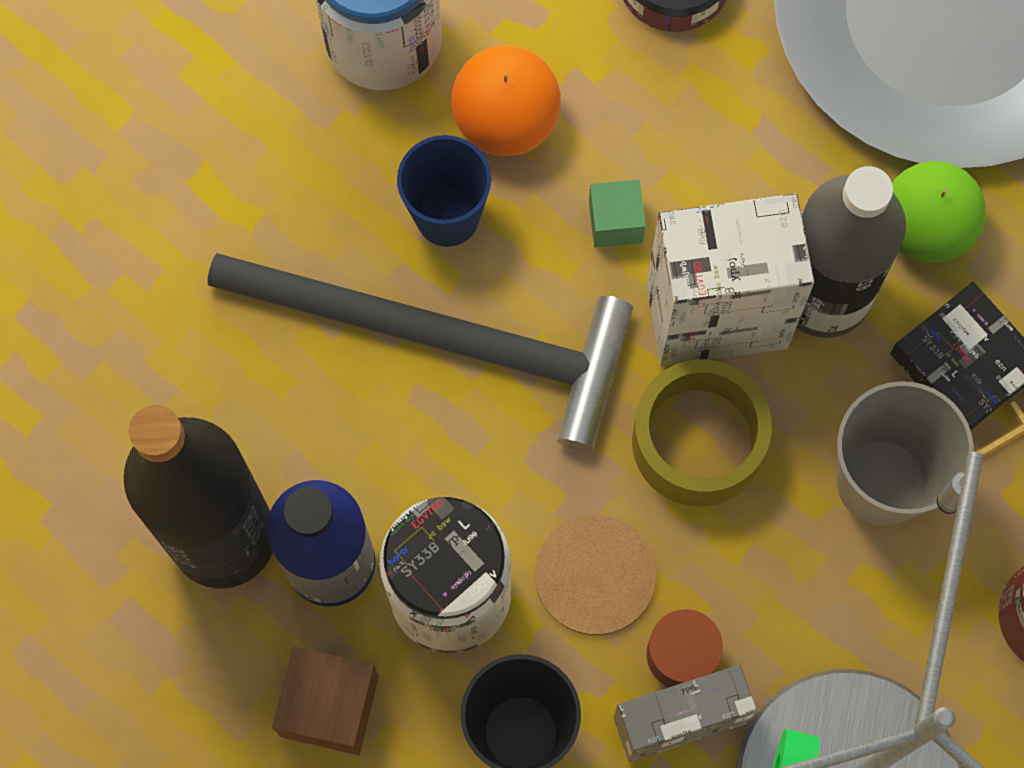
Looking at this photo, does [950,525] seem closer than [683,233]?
No

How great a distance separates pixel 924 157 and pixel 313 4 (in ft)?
1.548

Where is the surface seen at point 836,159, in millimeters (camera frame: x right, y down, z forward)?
(241, -166, 1643)

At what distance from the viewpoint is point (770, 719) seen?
4.980ft

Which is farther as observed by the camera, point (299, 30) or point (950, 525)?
point (299, 30)

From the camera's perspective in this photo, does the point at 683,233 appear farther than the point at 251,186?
No

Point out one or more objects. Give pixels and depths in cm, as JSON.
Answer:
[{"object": "cup", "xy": [444, 188], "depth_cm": 163.2}, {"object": "jar", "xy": [447, 574], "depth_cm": 141.7}]

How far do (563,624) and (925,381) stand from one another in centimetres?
31.0

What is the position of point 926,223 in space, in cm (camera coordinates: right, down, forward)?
(29.2, -11.3, 156.3)

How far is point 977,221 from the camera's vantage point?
5.155 feet

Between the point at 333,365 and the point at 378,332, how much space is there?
0.133 ft

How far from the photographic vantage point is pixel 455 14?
1676 mm

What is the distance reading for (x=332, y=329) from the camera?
5.279 ft

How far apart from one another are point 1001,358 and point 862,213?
224 millimetres

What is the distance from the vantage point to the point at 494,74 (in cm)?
158.3

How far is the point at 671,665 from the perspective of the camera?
150.3 cm

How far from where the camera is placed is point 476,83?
158.6cm

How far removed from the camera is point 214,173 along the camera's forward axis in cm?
164.2
